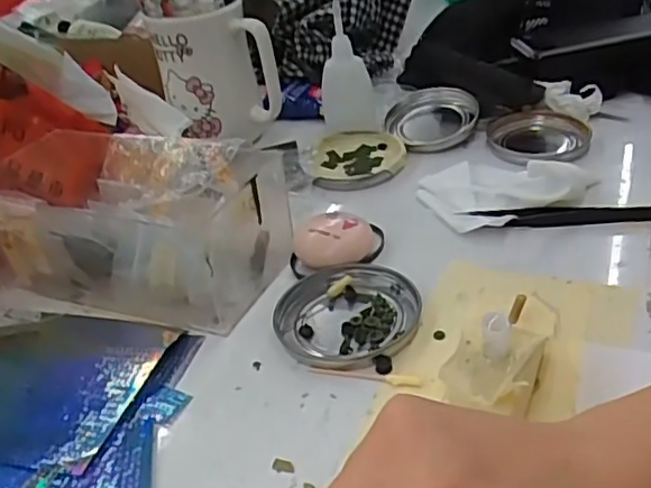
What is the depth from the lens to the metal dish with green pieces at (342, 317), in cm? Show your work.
Opposite edges: (272, 314), (421, 314)
Actual span across the line of sight ≈ 8.2 cm
Span in pixels = 421 − 272 = 149 px
Focal length ≈ 680 px
Distance from the camera = focal length × actual span ÷ span in pixels = 680 × 8.2 ÷ 149 = 37.4 cm
